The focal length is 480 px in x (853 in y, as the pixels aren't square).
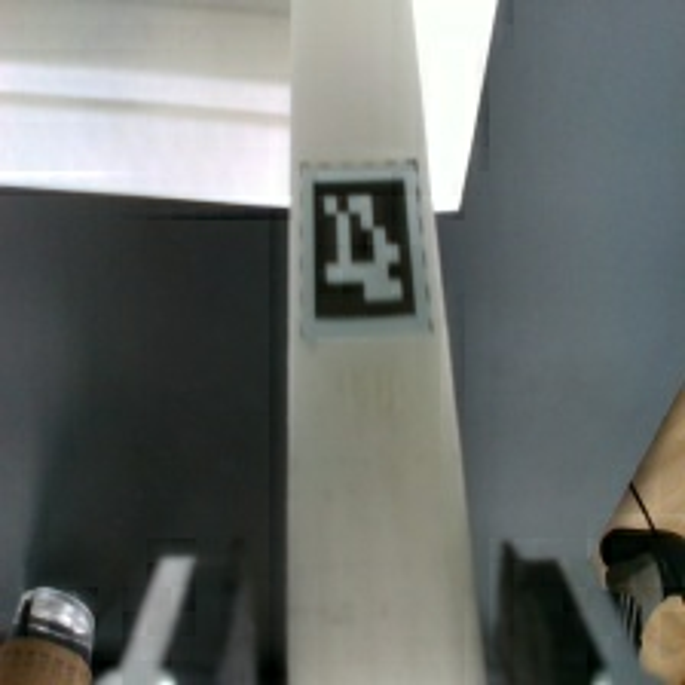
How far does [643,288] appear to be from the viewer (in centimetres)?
24.9

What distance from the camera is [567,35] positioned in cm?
18.9

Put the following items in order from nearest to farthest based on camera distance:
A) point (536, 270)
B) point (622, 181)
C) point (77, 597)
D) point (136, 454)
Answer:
point (622, 181)
point (536, 270)
point (136, 454)
point (77, 597)

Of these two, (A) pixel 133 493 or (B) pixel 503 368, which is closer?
(B) pixel 503 368

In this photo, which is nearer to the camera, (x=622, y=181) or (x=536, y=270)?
(x=622, y=181)

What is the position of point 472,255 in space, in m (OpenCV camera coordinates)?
(0.062, -0.023, 0.238)

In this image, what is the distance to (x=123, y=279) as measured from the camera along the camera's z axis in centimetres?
24.4

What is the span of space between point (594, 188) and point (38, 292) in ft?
0.90

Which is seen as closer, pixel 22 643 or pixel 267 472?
pixel 267 472

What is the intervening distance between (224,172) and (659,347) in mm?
238

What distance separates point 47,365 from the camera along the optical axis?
272 millimetres

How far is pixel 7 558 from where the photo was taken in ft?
1.20

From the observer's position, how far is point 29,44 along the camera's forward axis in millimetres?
165

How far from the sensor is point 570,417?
29.5 centimetres

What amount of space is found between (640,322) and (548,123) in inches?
3.97

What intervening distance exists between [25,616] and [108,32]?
32.9cm

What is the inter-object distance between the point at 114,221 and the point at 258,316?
0.07 meters

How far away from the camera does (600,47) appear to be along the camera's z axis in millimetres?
191

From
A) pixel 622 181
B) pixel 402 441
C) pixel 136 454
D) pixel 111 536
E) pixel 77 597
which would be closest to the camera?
pixel 402 441

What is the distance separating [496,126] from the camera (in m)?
0.21

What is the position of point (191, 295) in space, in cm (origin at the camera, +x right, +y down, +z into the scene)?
(-8.0, -1.2, 24.8)

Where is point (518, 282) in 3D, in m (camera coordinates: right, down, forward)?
(0.087, -0.016, 0.246)

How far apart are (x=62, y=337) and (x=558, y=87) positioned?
25.5cm
